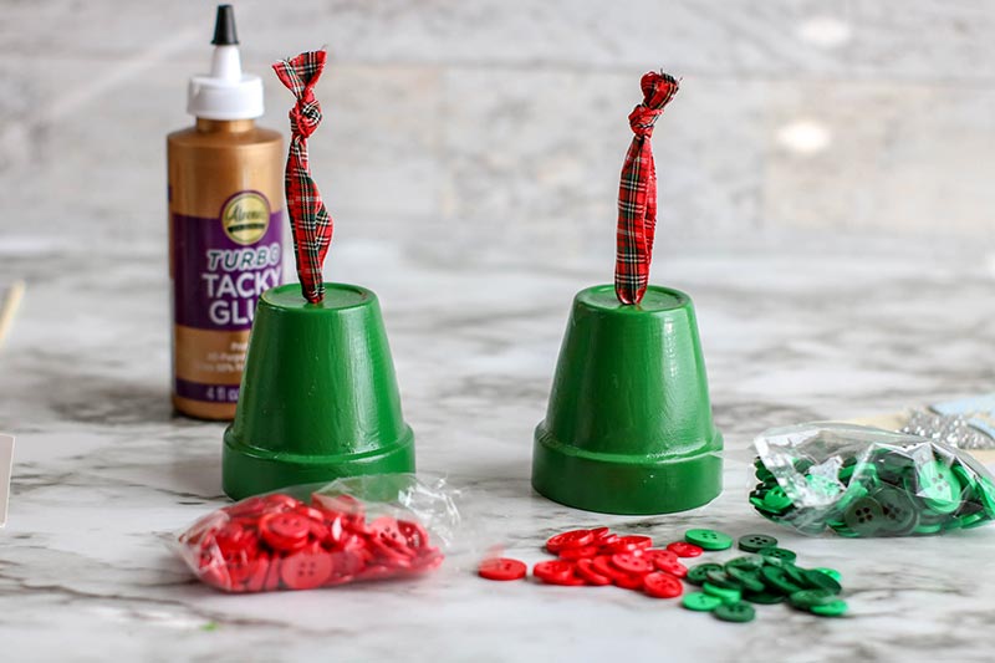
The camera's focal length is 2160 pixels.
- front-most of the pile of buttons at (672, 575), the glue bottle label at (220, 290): The pile of buttons.
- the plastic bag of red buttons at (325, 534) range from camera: 0.65 m.
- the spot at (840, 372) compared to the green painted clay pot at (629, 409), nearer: The green painted clay pot at (629, 409).
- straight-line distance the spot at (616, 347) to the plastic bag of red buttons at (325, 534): 0.12 m.
